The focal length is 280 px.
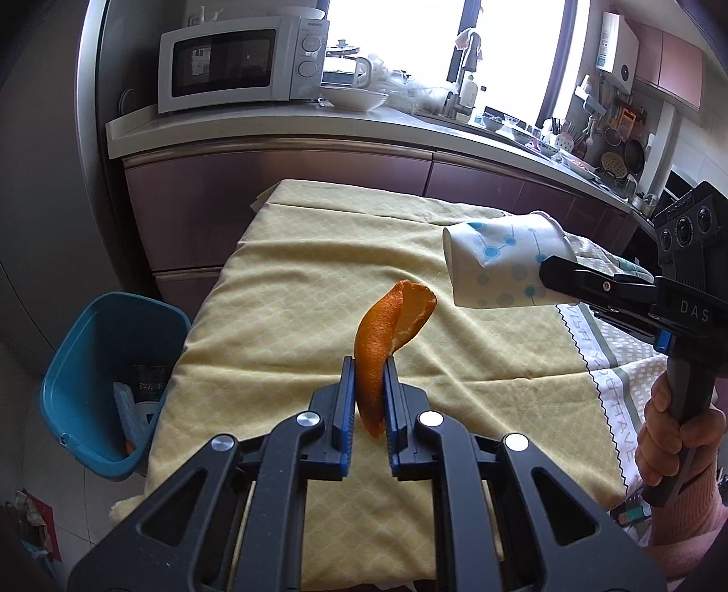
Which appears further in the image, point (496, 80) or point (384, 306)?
point (496, 80)

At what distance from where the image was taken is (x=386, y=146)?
55.5 centimetres

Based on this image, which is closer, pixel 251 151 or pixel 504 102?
pixel 251 151

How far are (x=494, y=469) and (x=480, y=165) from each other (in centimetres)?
74.2

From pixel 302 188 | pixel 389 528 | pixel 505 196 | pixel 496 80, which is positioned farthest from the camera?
pixel 496 80

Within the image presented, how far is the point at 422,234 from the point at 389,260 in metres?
0.082

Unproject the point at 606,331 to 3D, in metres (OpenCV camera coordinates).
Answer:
(0.322, 0.050, 0.272)

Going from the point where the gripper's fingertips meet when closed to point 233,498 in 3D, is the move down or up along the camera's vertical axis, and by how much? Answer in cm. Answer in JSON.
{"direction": "down", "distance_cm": 2.1}

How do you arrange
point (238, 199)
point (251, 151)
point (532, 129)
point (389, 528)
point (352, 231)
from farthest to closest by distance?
point (532, 129)
point (238, 199)
point (251, 151)
point (352, 231)
point (389, 528)

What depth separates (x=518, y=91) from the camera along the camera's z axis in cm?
109.8

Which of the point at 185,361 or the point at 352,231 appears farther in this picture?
the point at 352,231

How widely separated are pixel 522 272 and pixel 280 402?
0.162 m

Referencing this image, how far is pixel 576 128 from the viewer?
110.5 cm

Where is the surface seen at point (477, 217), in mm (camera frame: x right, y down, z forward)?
(172, -119, 400)

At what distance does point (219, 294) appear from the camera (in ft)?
0.694

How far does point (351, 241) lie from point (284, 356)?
144mm

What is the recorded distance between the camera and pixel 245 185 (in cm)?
52.4

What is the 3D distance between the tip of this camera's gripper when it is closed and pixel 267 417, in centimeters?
7.4

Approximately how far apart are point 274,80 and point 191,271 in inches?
20.79

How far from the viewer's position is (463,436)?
0.072 meters

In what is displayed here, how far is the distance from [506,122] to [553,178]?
1.958 feet

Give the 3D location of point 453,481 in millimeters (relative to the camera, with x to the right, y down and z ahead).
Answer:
(21, 46, 55)

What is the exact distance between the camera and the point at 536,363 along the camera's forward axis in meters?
0.216

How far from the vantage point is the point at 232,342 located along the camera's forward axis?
0.182m

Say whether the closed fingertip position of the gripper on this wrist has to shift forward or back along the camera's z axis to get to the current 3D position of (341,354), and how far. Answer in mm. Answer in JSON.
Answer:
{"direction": "forward", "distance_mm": 61}

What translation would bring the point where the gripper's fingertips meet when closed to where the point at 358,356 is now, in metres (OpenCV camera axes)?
(-0.003, -0.009, -0.014)

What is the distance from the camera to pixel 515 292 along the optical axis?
0.144m
